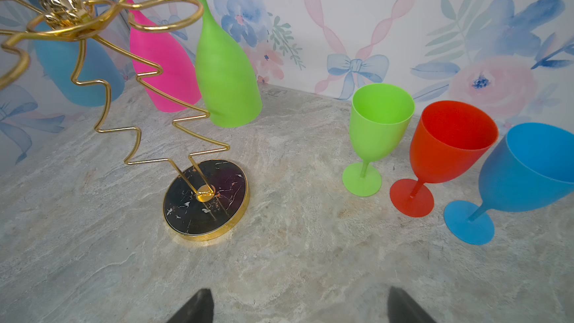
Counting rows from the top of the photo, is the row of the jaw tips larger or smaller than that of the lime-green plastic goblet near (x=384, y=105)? The row number is larger for the jaw tips.
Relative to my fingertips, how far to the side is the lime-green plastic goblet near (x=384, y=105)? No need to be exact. The off-center distance of the lime-green plastic goblet from the gripper centerline is 13 centimetres to the right.
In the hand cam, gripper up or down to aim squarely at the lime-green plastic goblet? The gripper, to aim squarely at the lime-green plastic goblet, must move in the image up.
